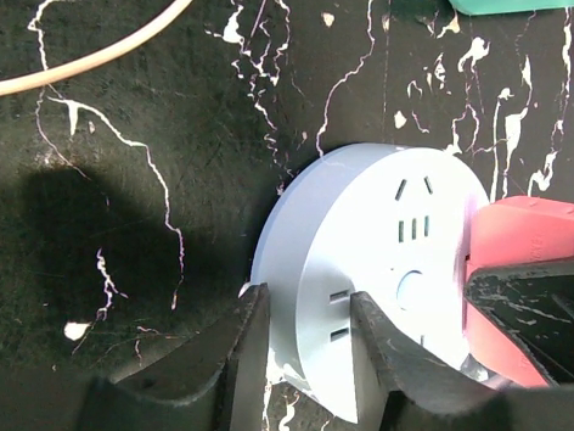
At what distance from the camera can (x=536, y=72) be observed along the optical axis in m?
0.235

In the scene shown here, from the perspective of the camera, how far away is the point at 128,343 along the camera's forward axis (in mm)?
143

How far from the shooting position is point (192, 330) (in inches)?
6.04

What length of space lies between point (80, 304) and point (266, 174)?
6.8 centimetres

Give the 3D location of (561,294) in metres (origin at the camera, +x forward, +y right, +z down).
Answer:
(0.131, 0.080, 0.023)

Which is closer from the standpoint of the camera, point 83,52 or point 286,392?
point 83,52

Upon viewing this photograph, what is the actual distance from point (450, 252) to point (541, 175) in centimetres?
12.2

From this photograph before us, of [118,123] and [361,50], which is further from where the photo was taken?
[361,50]

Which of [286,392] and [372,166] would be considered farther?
[286,392]

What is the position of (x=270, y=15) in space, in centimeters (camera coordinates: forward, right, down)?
(15.2, -0.5, -6.3)

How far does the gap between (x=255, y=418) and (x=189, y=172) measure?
0.241 ft

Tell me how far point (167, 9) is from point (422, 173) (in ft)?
0.300

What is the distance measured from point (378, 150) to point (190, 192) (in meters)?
0.062

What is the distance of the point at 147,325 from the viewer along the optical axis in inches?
5.71

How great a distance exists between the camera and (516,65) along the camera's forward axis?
0.737ft

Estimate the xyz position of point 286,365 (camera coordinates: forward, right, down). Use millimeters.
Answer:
(149, 0, 48)

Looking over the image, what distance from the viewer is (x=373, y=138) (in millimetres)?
183

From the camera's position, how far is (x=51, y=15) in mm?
121

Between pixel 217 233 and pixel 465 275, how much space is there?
93 millimetres

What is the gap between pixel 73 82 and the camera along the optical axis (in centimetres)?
12.5

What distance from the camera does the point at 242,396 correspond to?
0.088 metres

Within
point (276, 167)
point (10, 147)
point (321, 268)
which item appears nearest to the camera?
point (10, 147)

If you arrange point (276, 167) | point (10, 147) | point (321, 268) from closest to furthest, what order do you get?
1. point (10, 147)
2. point (321, 268)
3. point (276, 167)
